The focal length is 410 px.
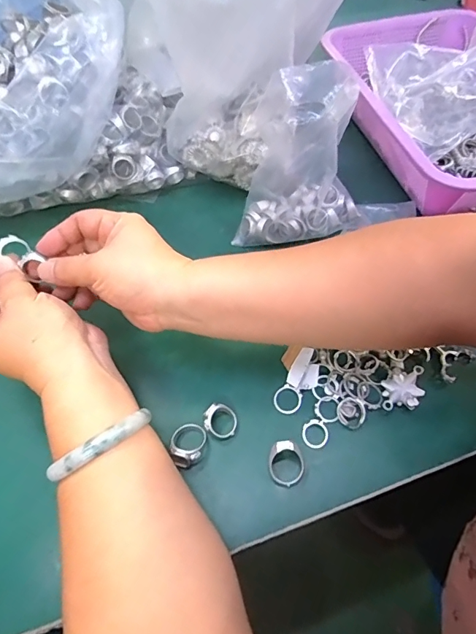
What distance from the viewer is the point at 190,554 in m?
0.244

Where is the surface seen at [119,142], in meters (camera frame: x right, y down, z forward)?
(-0.119, -0.177, 0.407)

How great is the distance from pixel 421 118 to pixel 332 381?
1.076 ft

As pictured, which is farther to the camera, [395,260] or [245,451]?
[245,451]

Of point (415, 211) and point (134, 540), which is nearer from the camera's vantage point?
point (134, 540)

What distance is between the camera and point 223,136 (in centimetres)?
41.4

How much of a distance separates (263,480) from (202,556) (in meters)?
0.074

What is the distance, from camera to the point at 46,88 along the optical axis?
1.240ft

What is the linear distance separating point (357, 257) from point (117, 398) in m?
0.182

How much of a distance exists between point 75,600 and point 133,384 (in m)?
0.148

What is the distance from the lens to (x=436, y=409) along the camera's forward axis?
32.1cm

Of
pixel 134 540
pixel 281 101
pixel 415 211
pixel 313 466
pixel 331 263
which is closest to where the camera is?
pixel 134 540

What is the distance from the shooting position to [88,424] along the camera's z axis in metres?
0.258

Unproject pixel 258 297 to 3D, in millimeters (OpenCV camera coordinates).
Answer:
(14, -14, 268)

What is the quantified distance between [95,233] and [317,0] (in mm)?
263

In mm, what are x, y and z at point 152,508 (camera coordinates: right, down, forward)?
(-48, 107, 247)

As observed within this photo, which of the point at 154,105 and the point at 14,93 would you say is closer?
the point at 14,93

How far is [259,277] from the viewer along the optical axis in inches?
10.55

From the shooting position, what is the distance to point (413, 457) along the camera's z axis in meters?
0.308

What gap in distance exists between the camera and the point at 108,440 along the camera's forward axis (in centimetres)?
25.3

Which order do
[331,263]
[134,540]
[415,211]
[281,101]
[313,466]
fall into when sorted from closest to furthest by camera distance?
1. [134,540]
2. [331,263]
3. [313,466]
4. [281,101]
5. [415,211]

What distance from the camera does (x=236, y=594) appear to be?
0.838ft

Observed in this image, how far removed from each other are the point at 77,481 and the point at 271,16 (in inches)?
13.34
